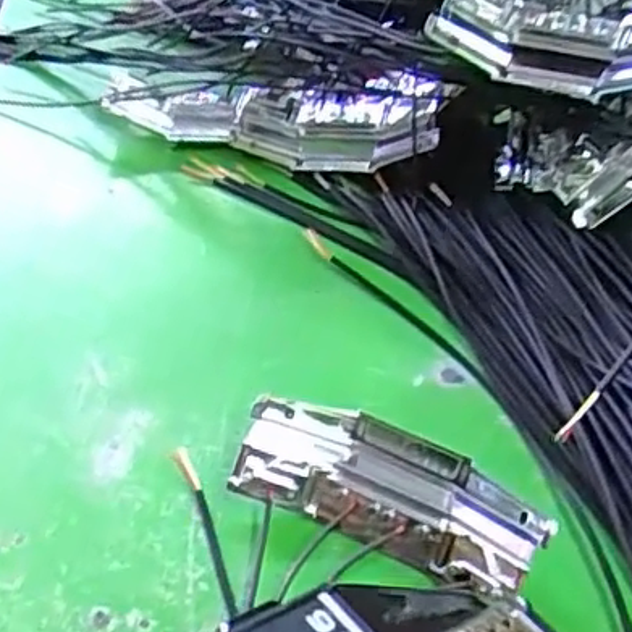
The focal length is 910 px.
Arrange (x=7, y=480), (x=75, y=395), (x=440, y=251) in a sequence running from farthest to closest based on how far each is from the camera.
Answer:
1. (x=440, y=251)
2. (x=75, y=395)
3. (x=7, y=480)

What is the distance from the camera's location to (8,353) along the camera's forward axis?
35.4cm

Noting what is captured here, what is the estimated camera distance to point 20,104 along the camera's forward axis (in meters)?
0.47

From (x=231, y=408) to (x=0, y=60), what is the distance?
0.28 meters

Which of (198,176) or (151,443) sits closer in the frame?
(151,443)

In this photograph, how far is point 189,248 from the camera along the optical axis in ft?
1.33

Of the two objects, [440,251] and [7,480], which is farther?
[440,251]

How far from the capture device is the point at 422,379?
1.145 ft

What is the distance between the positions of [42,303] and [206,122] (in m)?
0.14

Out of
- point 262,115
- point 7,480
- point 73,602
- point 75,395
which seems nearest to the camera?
point 73,602

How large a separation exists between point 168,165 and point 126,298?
89 mm

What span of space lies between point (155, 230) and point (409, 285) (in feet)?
0.39

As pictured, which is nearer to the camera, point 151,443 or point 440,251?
point 151,443

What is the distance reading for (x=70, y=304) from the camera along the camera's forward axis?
379 mm

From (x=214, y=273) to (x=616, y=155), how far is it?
17.8 centimetres

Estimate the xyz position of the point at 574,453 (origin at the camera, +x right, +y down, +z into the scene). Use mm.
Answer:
(91, 48, 320)

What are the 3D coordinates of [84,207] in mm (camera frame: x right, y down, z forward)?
(-106, -50, 422)

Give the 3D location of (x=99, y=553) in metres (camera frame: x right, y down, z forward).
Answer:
(-0.066, 0.072, 0.282)

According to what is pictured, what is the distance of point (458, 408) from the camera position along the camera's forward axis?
341mm

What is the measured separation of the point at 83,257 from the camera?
0.40 meters

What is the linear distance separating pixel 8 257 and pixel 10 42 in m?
0.17

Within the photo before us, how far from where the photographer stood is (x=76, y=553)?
28.2 cm

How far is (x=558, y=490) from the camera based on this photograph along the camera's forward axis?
31.5 centimetres
